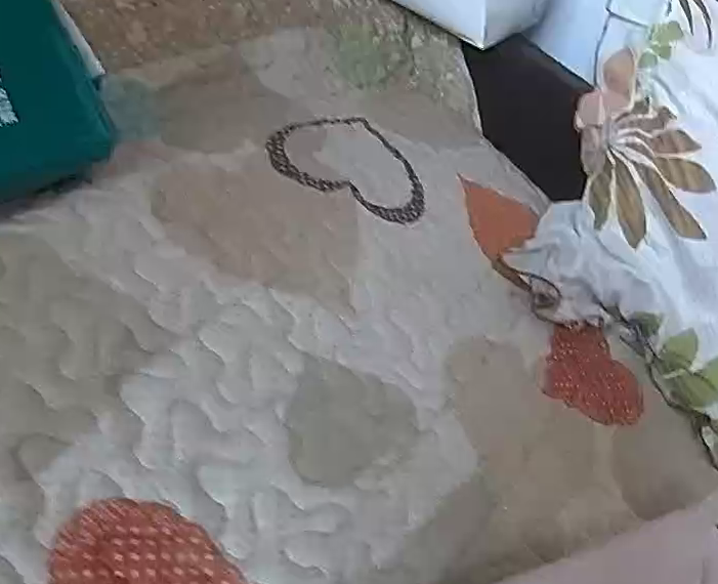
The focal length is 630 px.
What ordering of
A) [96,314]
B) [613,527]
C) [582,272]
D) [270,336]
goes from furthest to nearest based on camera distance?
[582,272] → [613,527] → [270,336] → [96,314]

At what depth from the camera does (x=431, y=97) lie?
57.3cm

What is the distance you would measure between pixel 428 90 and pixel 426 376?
14.39 inches

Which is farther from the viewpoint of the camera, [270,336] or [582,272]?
[582,272]

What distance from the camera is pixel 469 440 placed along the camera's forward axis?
0.287 m

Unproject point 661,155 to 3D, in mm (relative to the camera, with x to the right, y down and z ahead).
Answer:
(219, -111, 419)

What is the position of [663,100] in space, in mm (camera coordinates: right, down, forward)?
(231, -158, 431)

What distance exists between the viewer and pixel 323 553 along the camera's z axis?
21.0cm

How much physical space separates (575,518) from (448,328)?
11.9 cm

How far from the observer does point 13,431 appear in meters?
0.184

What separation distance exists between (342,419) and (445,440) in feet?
0.170

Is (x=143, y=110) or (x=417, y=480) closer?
(x=417, y=480)

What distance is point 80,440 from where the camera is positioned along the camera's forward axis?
0.640 feet

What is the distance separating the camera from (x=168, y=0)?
1.237ft

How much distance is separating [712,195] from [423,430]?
0.289m

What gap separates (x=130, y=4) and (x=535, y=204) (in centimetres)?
33.4

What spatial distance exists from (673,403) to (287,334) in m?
0.287

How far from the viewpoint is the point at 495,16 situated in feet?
1.712

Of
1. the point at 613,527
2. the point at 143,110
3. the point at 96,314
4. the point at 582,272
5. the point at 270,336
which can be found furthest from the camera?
the point at 582,272

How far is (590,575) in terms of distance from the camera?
0.254m

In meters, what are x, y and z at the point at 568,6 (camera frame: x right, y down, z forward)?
(0.222, -0.311, 0.594)

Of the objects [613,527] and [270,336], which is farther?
[613,527]

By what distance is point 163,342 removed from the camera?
0.240m
